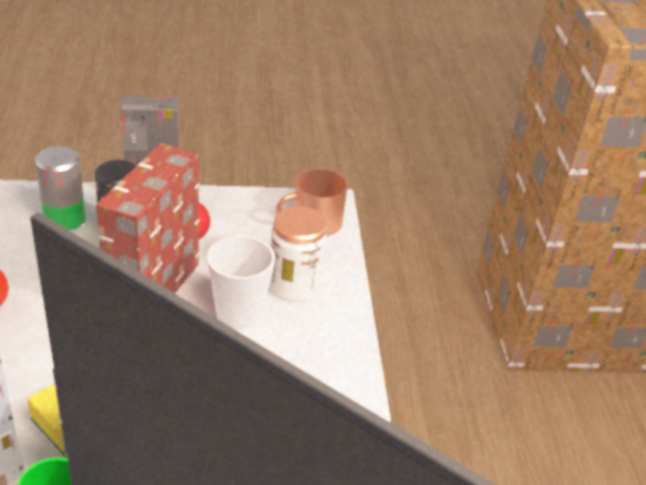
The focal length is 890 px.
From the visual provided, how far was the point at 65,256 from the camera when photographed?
2.030 ft

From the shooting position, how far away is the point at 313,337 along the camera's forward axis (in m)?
1.241

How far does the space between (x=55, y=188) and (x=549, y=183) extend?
3.816 ft

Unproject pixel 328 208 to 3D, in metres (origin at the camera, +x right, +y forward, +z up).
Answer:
(0.008, 1.392, 0.053)

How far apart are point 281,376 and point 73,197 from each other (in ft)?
2.949

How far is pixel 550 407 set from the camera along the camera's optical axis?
221.5 centimetres

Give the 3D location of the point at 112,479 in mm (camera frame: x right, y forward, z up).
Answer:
(-181, 751, -203)

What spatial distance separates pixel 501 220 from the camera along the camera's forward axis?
2.383 meters

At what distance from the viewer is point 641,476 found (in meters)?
2.069

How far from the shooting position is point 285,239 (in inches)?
48.52

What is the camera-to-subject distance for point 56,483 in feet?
3.073

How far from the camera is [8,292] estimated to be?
1.224m
